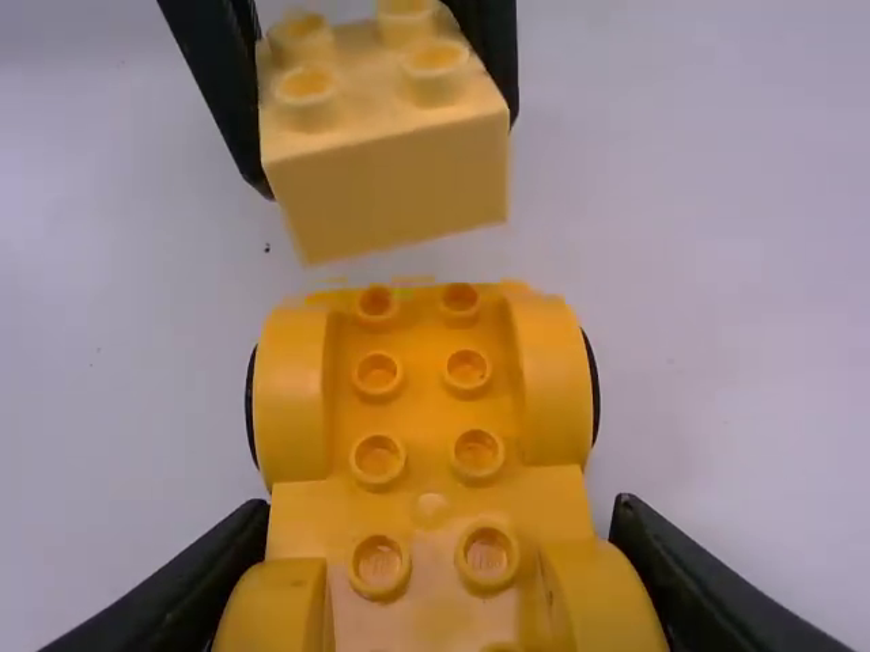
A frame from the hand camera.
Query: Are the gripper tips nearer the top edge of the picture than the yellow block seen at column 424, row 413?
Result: No.
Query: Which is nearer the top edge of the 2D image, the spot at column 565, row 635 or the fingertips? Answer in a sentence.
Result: The fingertips are closer to the top edge than the spot at column 565, row 635.
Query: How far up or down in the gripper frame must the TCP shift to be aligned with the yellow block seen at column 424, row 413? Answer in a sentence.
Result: To line the gripper up with the yellow block seen at column 424, row 413 in its own frame, it must move 0.8 in up.
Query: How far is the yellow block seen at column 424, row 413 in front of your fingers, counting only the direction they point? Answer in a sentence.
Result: To be level with the yellow block seen at column 424, row 413, the gripper must still advance 0.2 in.
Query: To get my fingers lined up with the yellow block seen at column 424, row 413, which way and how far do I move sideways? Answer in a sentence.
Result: I need to move sideways to line up with the yellow block seen at column 424, row 413, and the move is 0.1 in left.
